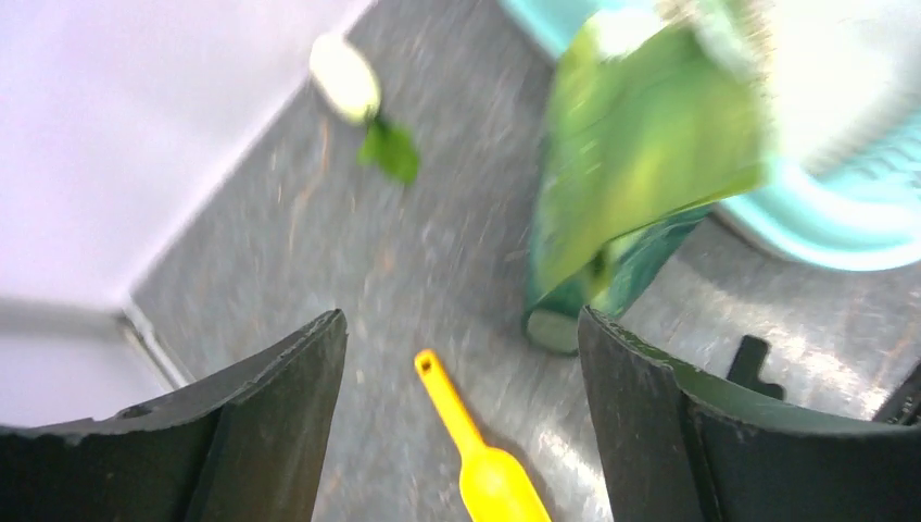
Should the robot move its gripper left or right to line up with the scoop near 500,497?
right
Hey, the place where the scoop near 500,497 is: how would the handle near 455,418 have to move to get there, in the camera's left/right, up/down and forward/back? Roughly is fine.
right by 4 centimeters; down by 5 centimeters; back by 4 centimeters
